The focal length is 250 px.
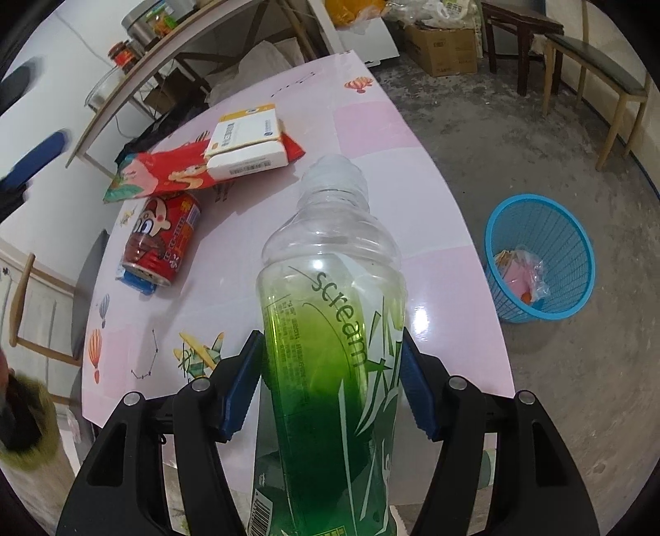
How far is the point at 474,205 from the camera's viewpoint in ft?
2.08

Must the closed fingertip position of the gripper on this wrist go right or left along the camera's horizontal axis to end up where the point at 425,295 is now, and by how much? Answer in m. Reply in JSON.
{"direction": "right", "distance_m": 0.056}

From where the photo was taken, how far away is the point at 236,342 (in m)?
0.17

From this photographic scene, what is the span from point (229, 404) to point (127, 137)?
1690 millimetres

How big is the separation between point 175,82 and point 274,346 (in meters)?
1.91

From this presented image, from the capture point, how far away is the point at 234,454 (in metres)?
0.14

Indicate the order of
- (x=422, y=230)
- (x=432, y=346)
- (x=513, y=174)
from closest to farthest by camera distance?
(x=432, y=346) → (x=422, y=230) → (x=513, y=174)

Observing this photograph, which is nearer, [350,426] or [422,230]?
[350,426]

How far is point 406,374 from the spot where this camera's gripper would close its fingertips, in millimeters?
52

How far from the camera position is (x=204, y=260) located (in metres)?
0.23

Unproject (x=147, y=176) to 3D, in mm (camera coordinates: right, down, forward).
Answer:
(-188, -100, 203)

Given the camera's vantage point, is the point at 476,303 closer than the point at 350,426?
No

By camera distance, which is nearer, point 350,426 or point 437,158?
point 350,426

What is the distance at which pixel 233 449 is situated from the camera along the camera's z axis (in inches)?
5.52

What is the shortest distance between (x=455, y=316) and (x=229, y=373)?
11.7 cm

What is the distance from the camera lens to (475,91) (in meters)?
0.81

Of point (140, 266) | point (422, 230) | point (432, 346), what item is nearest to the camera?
point (432, 346)

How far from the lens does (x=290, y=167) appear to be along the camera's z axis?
230 mm

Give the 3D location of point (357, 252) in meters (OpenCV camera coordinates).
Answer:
(0.011, -0.007, 0.089)

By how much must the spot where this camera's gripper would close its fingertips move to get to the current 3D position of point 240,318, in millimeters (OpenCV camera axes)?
(-66, -2, 52)

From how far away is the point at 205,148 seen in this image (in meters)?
0.27

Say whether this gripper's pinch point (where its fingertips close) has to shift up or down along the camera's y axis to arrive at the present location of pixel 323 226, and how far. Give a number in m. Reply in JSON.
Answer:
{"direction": "up", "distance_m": 0.054}

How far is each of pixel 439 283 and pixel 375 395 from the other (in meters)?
0.09

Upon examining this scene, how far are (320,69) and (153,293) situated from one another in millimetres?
417

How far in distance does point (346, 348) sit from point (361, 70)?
1.255 feet

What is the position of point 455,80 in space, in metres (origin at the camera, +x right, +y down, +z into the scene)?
(0.645, -0.966, 0.881)

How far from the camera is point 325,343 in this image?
80 mm
